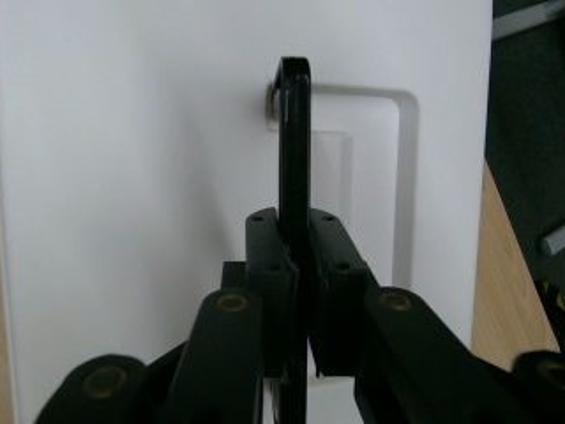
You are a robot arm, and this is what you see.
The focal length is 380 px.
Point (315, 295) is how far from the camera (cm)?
Point (315, 295) is at a depth of 8 centimeters.

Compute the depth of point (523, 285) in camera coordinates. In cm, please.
Point (523, 285) appears at a camera distance of 48 centimeters.

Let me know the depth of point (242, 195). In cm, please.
Point (242, 195) has a depth from the camera of 18 centimeters.

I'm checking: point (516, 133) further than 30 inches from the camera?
Yes

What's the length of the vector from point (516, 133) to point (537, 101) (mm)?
The real-world distance between point (516, 133) and point (537, 101) is approximately 156 millimeters.

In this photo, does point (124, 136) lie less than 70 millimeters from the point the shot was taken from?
No

